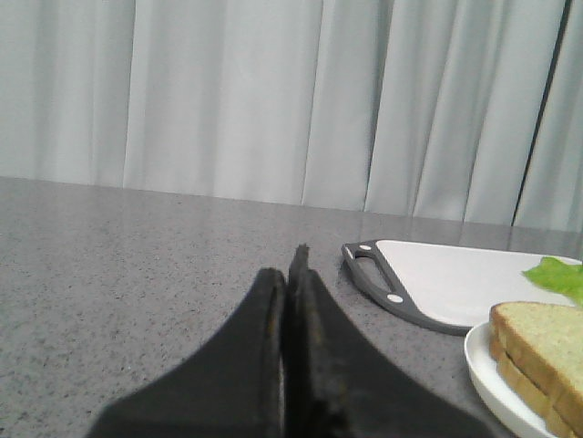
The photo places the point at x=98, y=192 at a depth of 74.6 centimeters.
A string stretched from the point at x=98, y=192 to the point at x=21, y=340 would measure 46.2 centimeters.
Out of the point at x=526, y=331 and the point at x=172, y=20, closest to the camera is the point at x=526, y=331.
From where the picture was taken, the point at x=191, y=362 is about 7.3 centimeters away.
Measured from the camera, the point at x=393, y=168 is 79.7 centimeters away.
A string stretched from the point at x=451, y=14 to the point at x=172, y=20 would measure 45.5 centimeters.
